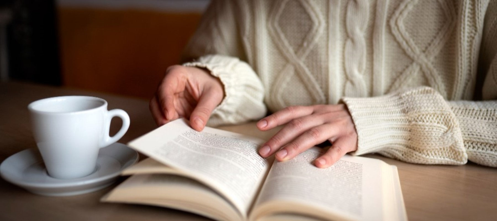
The range from the camera to the book page at <209, 159> is 505 mm.
The white coffee cup sits 501 mm from the camera.
Out of the cup rim and the point at <210, 71>, the one further from the camera is the point at <210, 71>.
